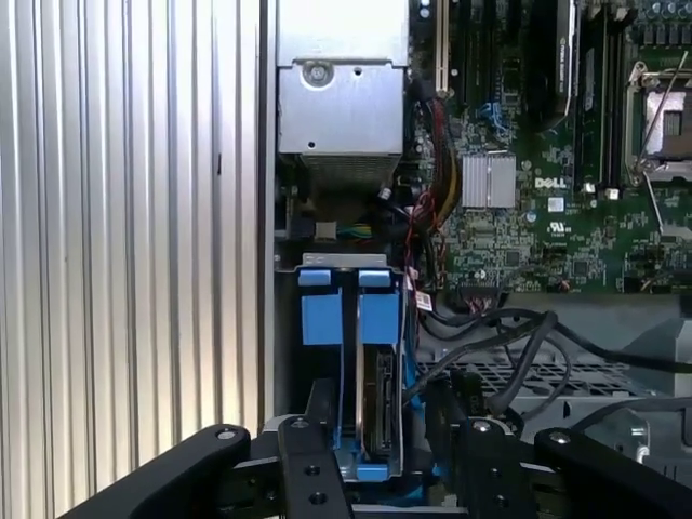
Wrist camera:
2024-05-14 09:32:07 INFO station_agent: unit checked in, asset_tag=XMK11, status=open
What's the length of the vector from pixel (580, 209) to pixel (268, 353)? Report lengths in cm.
29 centimetres
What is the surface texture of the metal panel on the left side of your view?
It is corrugated, with ridges running up and down the image.
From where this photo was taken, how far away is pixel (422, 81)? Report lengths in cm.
30 centimetres
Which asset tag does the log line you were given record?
The asset tag is XMK11.
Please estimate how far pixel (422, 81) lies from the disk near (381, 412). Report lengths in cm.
22 centimetres
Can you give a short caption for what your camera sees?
A black gripper reaches toward blue drive carriers inside an open Dell computer.
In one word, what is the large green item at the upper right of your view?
Motherboard
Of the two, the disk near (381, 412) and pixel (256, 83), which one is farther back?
pixel (256, 83)
